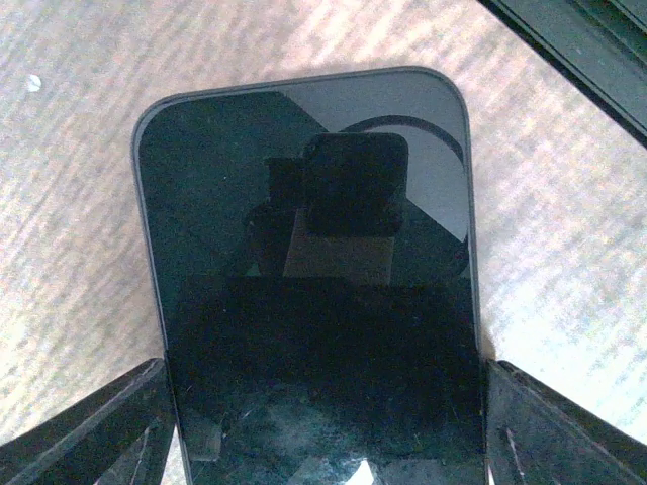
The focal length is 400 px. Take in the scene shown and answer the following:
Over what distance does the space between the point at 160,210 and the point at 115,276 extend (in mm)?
23

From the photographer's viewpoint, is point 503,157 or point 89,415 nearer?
point 89,415

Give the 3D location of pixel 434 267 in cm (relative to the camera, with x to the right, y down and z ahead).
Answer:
(2.5, 0.5, 8.7)

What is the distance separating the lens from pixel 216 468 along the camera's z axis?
0.308 feet

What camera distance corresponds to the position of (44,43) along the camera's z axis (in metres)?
0.087

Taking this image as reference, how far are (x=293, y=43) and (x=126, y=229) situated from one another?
0.189 feet

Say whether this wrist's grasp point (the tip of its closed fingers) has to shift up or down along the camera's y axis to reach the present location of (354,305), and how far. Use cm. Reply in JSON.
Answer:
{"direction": "up", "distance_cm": 2.0}

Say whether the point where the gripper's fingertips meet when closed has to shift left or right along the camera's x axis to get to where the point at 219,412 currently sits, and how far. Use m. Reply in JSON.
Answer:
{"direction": "left", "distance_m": 0.025}

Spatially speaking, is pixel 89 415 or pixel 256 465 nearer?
pixel 89 415

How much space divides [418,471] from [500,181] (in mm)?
70

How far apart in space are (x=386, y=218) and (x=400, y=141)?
17mm

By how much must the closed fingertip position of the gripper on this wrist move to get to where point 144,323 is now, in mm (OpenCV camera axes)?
(-46, -14, 2)

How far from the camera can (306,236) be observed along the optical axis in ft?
0.284

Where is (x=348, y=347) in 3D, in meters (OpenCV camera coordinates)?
(0.006, 0.024, 0.089)

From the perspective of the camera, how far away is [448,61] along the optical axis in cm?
8.5

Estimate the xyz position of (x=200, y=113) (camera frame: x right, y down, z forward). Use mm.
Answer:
(-26, -28, 84)

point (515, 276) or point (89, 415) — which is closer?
point (89, 415)

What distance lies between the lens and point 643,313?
93 mm

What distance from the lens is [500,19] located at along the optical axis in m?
0.085

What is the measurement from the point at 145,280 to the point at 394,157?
66mm

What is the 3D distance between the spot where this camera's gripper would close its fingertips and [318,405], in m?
0.006

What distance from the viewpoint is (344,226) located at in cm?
8.6

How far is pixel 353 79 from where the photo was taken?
0.271 feet

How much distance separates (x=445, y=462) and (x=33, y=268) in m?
0.110

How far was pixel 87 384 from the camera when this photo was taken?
0.330 feet
